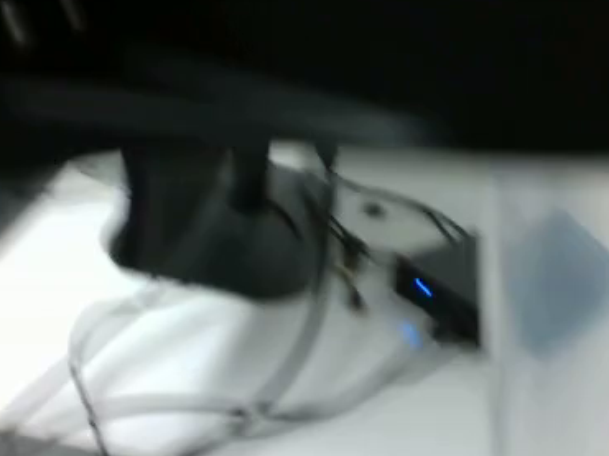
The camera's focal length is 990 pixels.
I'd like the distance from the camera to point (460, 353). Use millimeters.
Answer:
around 665 mm
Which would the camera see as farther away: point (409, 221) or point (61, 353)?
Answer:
point (409, 221)
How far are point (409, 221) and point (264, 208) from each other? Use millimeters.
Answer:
around 125 mm
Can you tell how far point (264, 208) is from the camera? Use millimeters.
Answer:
around 787 mm
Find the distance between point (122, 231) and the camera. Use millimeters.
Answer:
around 602 mm
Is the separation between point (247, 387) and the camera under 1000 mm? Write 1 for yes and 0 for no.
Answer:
1
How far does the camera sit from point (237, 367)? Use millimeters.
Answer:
around 619 mm
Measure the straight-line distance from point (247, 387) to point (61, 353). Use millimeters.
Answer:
around 116 mm
